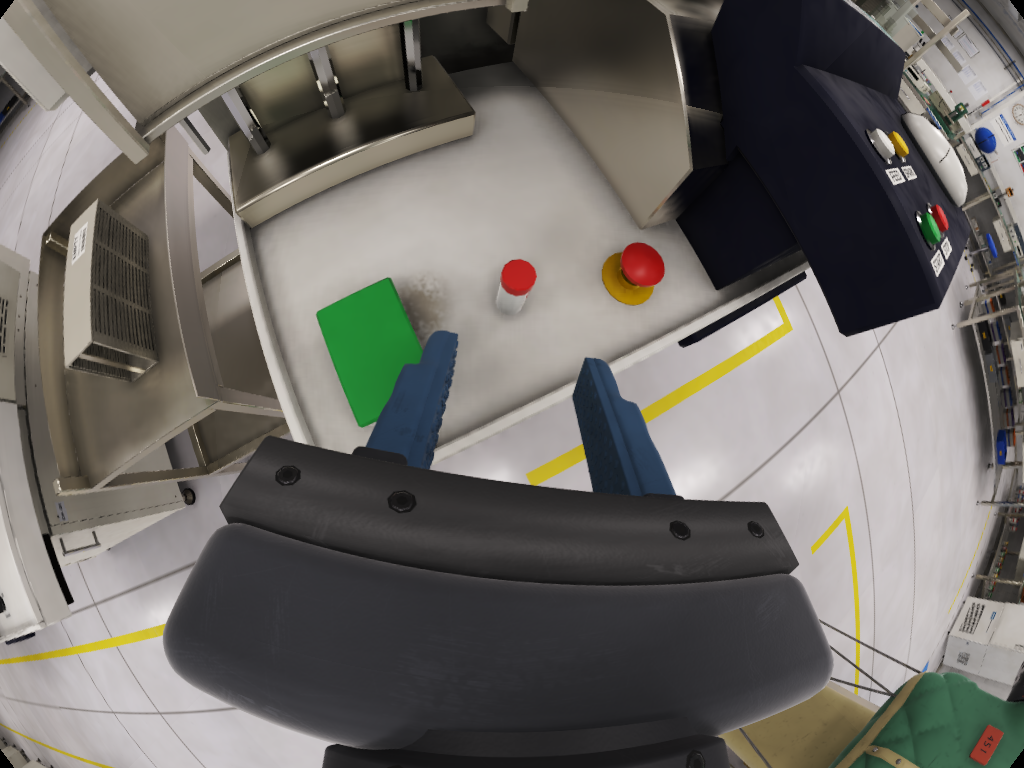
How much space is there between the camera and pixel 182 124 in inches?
7.51

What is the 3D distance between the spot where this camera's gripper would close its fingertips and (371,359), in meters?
0.14

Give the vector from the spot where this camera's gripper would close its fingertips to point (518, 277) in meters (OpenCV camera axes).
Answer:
(0.002, -0.064, 0.093)

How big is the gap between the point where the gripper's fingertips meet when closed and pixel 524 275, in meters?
0.12

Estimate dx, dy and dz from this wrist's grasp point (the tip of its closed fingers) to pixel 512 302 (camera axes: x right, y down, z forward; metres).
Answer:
(-0.002, -0.052, 0.119)

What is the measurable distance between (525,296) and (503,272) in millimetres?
30

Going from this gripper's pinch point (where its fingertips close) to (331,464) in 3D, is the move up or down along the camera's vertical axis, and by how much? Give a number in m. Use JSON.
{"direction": "down", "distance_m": 0.021}

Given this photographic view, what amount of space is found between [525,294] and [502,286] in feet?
0.06

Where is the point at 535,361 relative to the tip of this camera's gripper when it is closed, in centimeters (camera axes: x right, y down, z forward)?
(1.6, -1.1, 14.7)

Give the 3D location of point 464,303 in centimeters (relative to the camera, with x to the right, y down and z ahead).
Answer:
(-3.8, -6.5, 29.9)

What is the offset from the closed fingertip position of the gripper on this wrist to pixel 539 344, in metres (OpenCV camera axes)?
(0.020, -0.024, 0.149)

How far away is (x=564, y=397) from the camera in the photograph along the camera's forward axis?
0.28 m

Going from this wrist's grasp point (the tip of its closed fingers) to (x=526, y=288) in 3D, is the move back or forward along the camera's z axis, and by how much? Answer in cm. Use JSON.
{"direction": "forward", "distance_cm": 9.3}

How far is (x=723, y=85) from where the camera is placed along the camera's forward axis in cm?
18.9

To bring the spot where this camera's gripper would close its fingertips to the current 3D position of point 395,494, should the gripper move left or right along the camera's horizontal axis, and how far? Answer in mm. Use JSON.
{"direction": "left", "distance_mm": 21}

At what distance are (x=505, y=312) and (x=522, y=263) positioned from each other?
0.185 ft

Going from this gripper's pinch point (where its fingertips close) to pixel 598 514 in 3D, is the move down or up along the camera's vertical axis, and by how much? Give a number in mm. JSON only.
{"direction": "down", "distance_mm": 31}

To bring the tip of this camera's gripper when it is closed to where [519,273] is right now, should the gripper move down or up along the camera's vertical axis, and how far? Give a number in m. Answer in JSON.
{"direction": "up", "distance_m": 0.067}

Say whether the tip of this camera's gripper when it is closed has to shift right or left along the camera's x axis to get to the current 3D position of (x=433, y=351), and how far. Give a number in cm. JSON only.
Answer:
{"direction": "left", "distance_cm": 2.9}

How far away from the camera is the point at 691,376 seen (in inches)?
47.44
